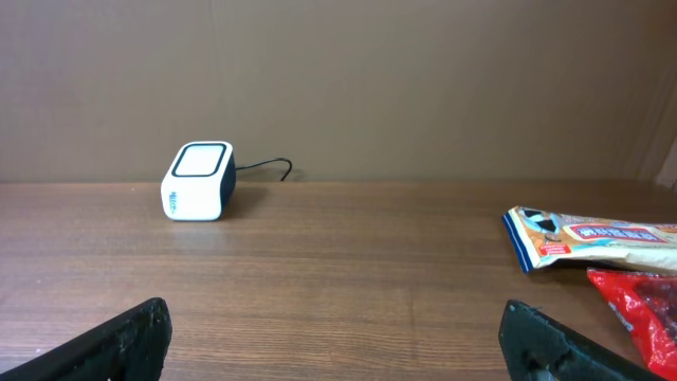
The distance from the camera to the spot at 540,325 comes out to 3.0 in.
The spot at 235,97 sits 23.4 in from the camera.
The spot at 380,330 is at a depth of 12.6 in.
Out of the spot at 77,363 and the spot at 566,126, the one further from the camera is the spot at 566,126.
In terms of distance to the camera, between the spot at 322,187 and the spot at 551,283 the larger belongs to the spot at 322,187.
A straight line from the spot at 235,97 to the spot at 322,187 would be 8.5 in long.
